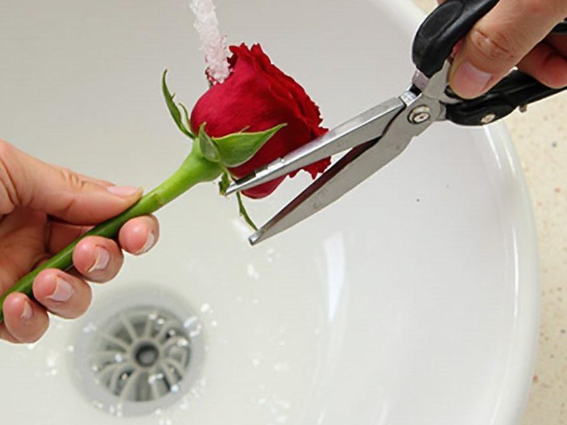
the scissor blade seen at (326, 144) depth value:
60.6 cm
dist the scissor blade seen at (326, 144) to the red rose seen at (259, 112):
3.3 cm
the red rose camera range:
59.4 cm
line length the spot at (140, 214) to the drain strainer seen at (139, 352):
18.9 cm
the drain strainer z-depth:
80.7 cm
